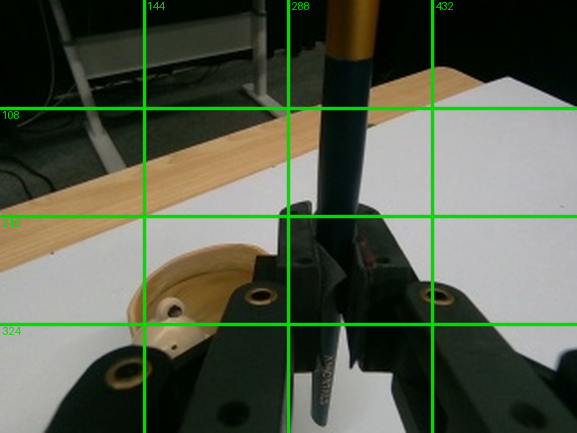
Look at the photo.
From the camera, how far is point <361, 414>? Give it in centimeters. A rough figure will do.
22 cm.
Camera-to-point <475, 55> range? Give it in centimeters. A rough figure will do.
102 cm.
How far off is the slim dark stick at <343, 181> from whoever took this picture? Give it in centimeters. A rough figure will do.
9 cm.
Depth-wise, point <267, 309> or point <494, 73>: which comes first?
Point <267, 309>.
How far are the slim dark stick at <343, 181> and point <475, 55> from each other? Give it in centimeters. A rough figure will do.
112 cm.
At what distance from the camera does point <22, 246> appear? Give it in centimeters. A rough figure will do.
32 cm.
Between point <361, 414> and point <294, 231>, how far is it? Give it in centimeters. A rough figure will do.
17 cm.
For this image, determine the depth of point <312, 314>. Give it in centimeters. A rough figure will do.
8 cm.
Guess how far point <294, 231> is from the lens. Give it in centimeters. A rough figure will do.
9 cm.
